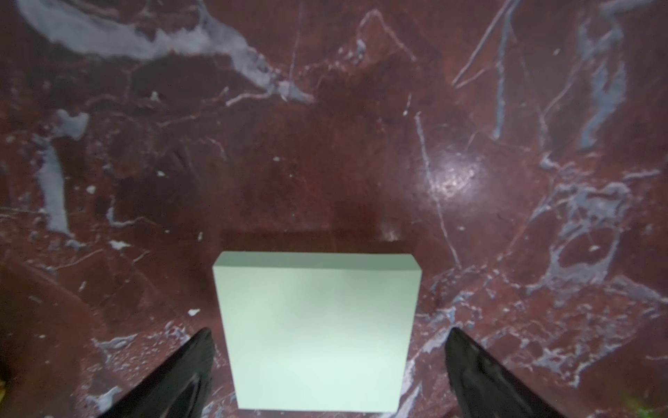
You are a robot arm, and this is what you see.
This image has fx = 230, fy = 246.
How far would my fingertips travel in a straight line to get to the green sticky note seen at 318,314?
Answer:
0.4 in
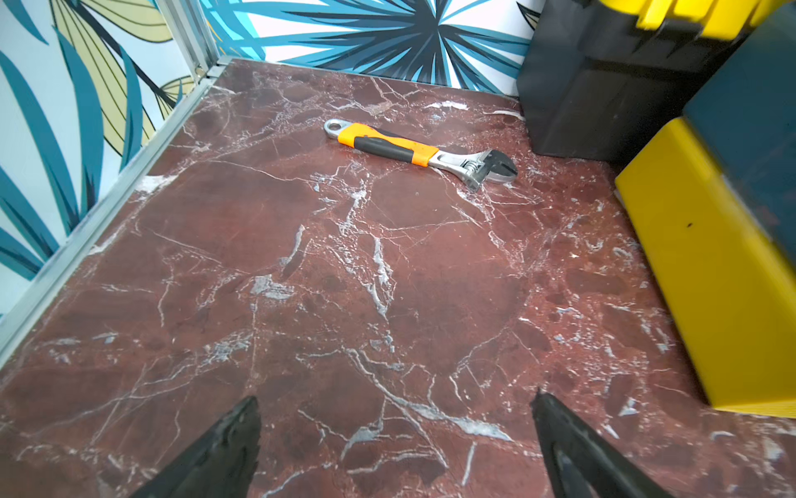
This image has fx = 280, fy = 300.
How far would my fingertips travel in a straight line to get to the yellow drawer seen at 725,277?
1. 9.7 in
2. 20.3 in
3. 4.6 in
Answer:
1.
